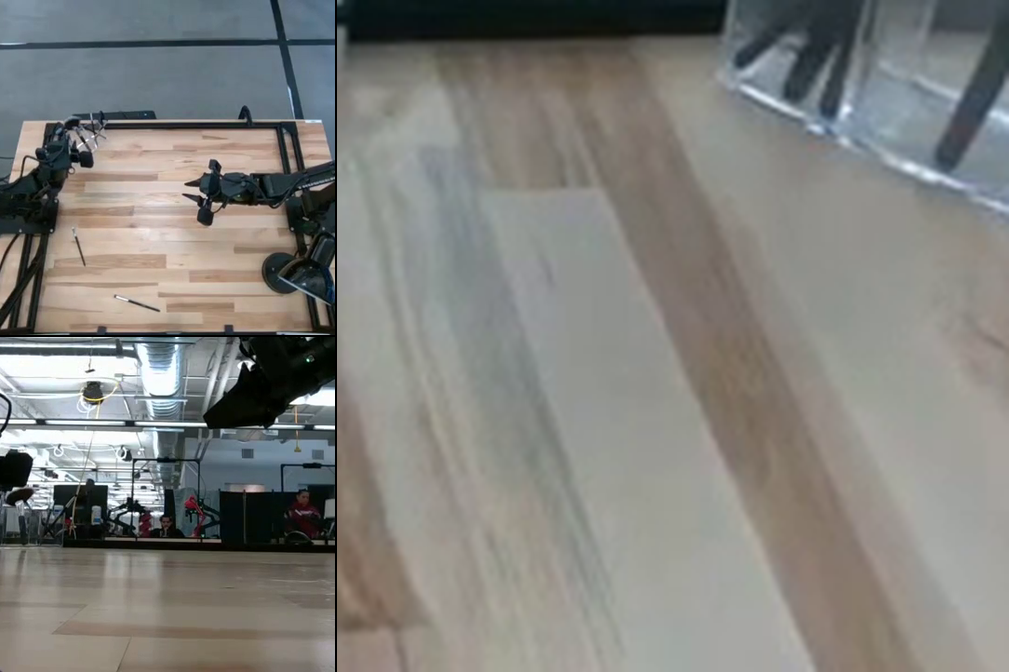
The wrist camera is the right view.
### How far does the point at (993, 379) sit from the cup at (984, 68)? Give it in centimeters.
12.4

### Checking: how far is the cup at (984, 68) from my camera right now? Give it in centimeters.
52.1

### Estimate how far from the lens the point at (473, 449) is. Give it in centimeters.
39.5

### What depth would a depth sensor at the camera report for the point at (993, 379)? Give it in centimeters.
45.4

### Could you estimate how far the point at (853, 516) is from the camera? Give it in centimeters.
39.7

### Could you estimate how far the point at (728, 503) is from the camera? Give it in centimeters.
39.4

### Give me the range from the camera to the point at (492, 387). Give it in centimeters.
41.6

